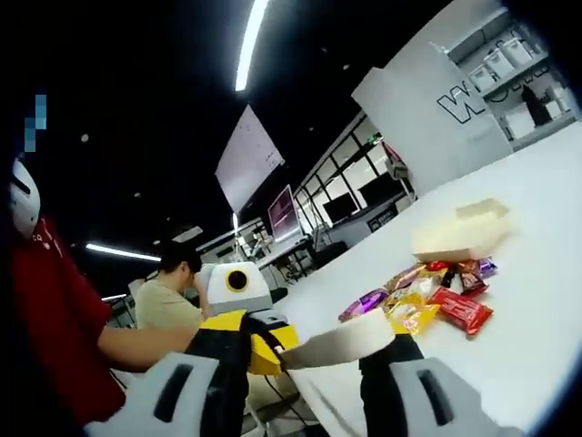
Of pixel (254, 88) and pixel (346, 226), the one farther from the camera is pixel (346, 226).
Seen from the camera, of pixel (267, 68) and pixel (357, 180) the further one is pixel (357, 180).
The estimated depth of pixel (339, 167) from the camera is 4.5 m.
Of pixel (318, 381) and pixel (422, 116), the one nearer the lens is pixel (318, 381).
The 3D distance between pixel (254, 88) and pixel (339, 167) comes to 3.0 m.
